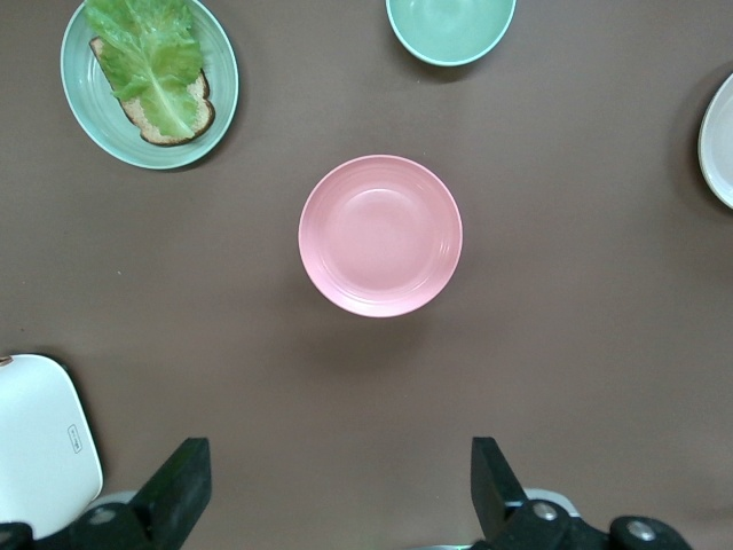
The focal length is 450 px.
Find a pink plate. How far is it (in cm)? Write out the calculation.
Location: (380, 235)
Opposite edges: (299, 236), (460, 236)
Apparent size = 460 - 299 = 161 px
Actual size ≈ 19.5 cm
Distance = focal length · actual size / apparent size = 450 · 19.5 / 161 = 54.5 cm
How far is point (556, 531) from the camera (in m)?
0.10
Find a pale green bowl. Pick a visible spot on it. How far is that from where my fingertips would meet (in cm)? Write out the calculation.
Where the fingertips would meet: pixel (342, 447), depth ≈ 16.4 cm
Pale green bowl: pixel (447, 33), depth ≈ 49.8 cm
Ahead = object depth - fingertip depth = 49.8 - 16.4 = 33.4 cm
Right of the fingertips ≈ 9.7 cm
Down from the fingertips ≈ -34.0 cm
Total distance = √(ahead² + right² + down²) = √(33.4² + 9.7² + (-34.0)²) = 48.6 cm
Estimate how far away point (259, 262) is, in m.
0.57
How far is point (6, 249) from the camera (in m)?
0.56
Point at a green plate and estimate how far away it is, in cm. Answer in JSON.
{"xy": [97, 111], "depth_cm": 51.7}
